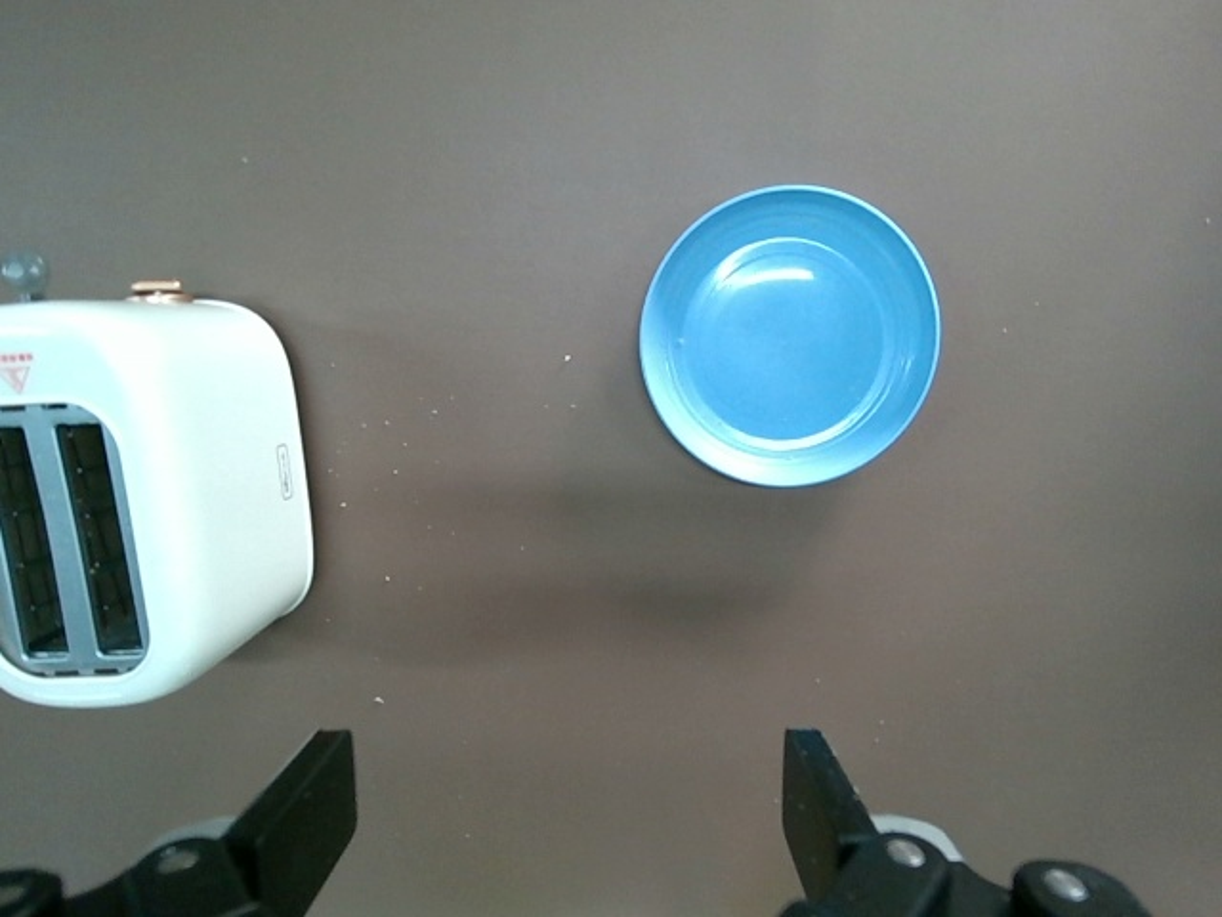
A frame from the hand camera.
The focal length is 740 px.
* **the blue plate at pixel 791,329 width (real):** 0.197 metres
